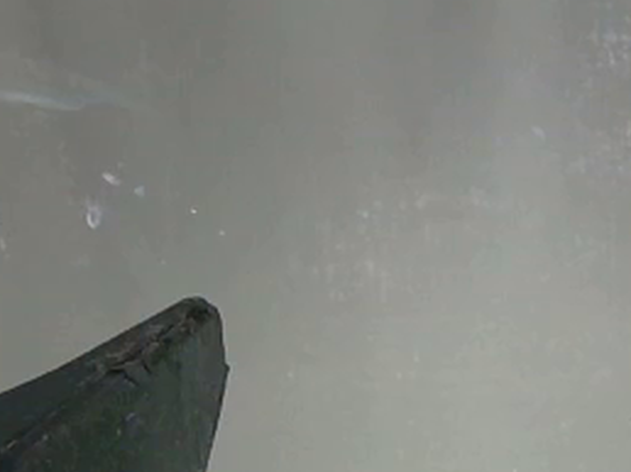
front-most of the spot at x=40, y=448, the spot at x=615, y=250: spot at x=40, y=448
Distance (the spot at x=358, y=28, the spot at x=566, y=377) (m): 0.113
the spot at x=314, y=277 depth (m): 0.254
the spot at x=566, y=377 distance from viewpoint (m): 0.263
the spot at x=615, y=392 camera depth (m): 0.265
